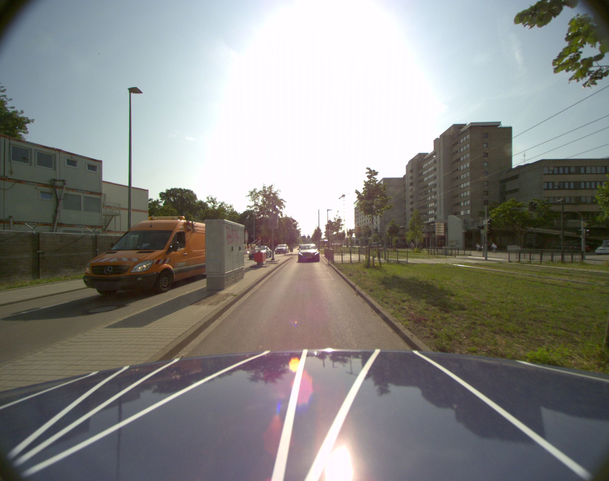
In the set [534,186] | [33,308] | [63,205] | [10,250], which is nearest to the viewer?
[33,308]

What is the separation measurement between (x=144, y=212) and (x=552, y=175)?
82435mm

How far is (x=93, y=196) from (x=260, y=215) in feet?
160

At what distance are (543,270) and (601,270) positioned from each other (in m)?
2.27

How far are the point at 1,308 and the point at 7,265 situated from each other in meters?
4.19

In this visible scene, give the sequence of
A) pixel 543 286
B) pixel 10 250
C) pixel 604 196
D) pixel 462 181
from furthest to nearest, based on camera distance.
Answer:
pixel 462 181 > pixel 604 196 > pixel 10 250 > pixel 543 286

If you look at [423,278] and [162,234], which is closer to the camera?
[162,234]

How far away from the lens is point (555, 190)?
164 ft

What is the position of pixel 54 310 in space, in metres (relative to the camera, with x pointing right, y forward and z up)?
(-6.71, 5.72, -1.80)

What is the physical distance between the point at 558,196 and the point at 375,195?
68.4 metres

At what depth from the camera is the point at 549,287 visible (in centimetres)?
736

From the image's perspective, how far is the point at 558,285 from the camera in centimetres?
775

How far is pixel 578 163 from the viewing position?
50.0m

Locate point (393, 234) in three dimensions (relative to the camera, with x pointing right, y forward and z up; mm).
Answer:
(16660, 40713, 1697)

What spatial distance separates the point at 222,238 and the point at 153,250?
3809mm

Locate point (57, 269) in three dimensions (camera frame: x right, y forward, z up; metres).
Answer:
(-11.51, 9.93, -1.22)

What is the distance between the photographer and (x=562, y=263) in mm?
15091

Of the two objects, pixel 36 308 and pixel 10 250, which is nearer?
pixel 36 308

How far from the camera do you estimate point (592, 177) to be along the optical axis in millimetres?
49904

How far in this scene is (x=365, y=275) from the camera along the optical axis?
9.58 meters

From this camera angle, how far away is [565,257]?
1519 centimetres

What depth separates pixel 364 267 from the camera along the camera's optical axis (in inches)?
464

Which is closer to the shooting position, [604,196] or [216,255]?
[216,255]
